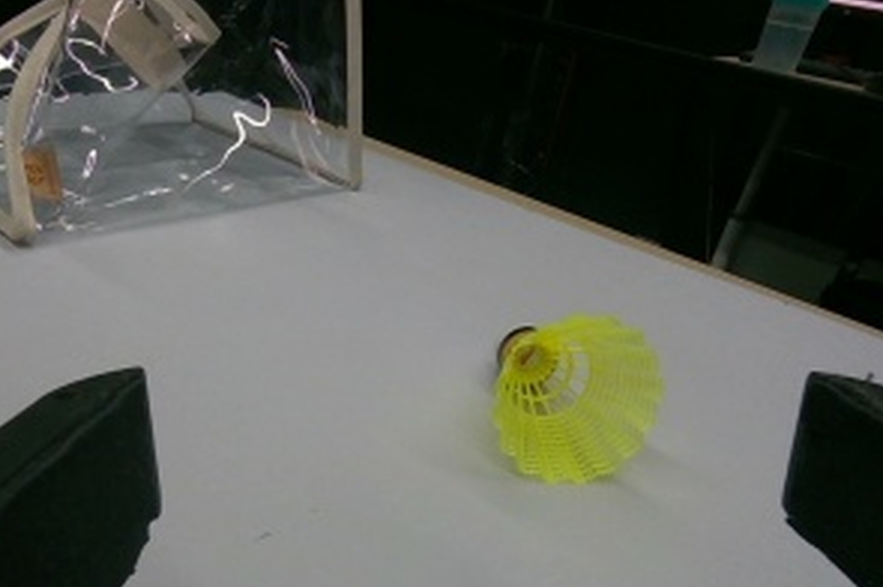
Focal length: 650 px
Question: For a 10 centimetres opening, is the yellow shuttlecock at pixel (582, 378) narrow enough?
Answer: yes

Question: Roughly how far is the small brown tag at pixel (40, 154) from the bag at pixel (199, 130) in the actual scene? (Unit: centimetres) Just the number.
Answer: 22.7

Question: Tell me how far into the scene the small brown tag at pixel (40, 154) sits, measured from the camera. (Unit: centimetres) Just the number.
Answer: 35.5

